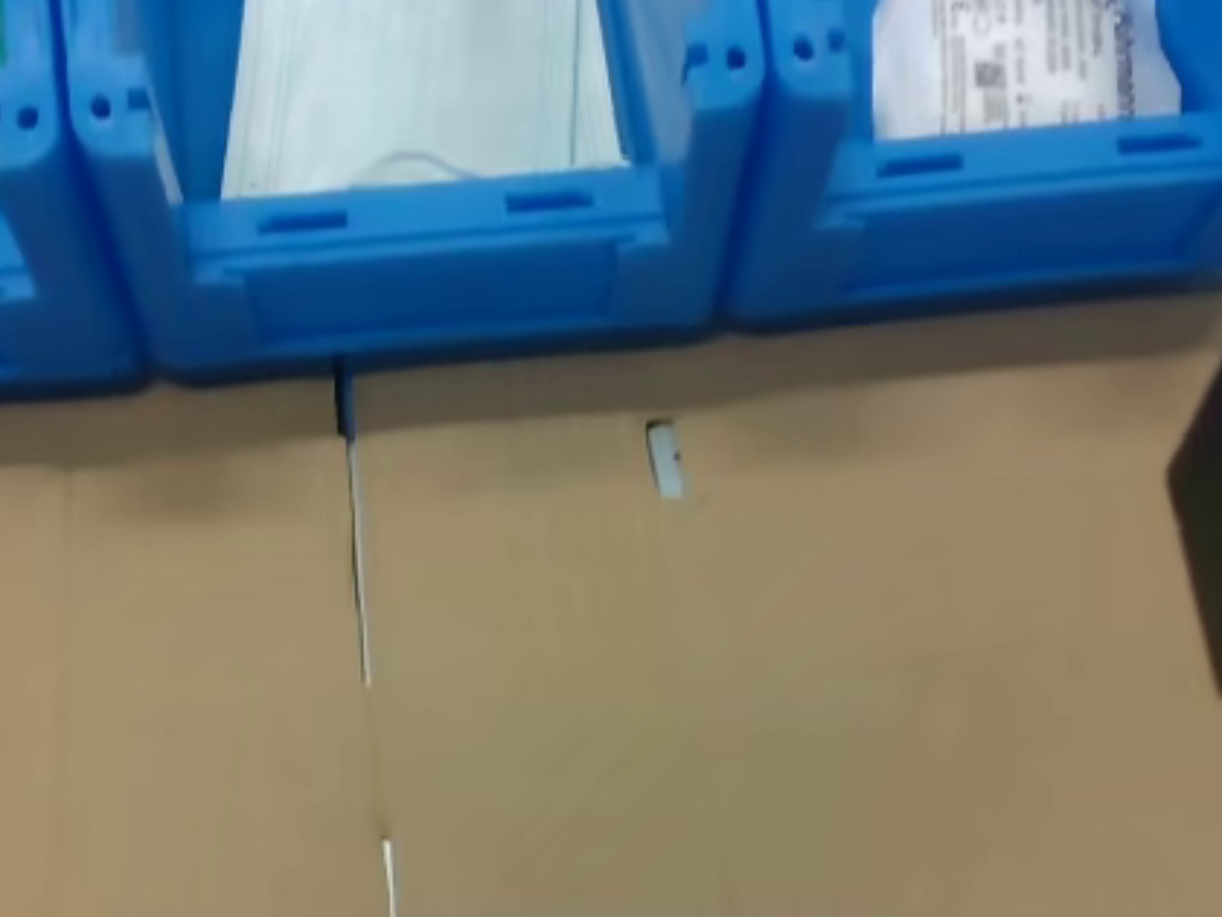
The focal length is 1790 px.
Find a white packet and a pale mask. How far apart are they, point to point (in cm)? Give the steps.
White packet: at (1019, 45), depth ≈ 48.7 cm
Pale mask: at (417, 85), depth ≈ 49.9 cm
Gap across the image ≈ 16.2 cm
Depth gap = 49.9 − 48.7 = 1.2 cm
Distance = √(gap across the image² + depth gap²) = √(16.2² + 1.2²) = 16.2 cm
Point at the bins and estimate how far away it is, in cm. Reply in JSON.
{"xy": [434, 190], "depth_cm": 43.4}
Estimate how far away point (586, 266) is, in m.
0.445
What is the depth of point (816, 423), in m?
0.472
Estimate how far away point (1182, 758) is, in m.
0.416
